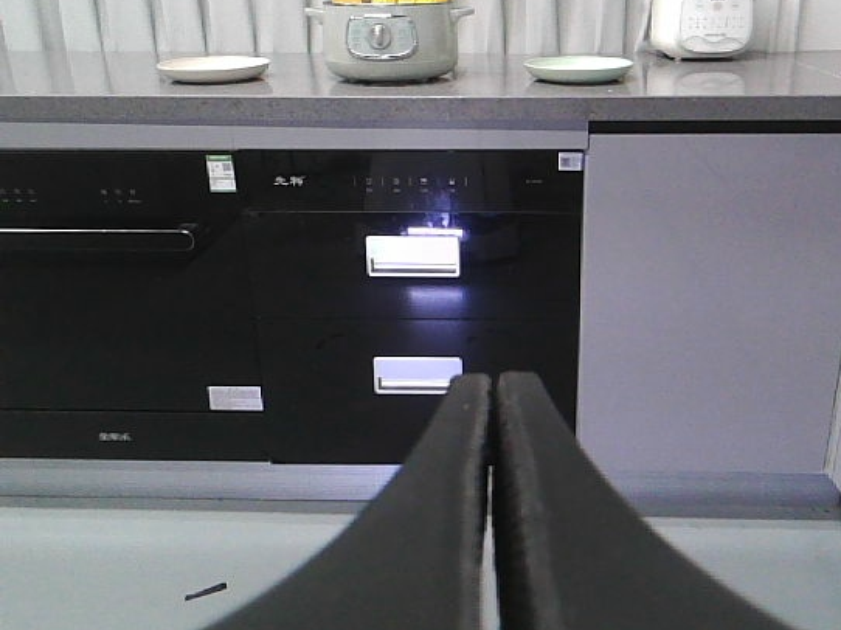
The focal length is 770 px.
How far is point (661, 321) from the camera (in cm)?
136.1
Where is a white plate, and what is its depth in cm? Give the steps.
Pixel: (219, 75)
Opposite edges: (159, 69), (264, 69)
Span in pixels = 264 - 159 = 105 px
True span ≈ 17.7 cm
Distance = focal length · true span / span in pixels = 770 · 17.7 / 105 = 129.8 cm
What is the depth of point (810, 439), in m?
1.440
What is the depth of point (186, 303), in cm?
137.4
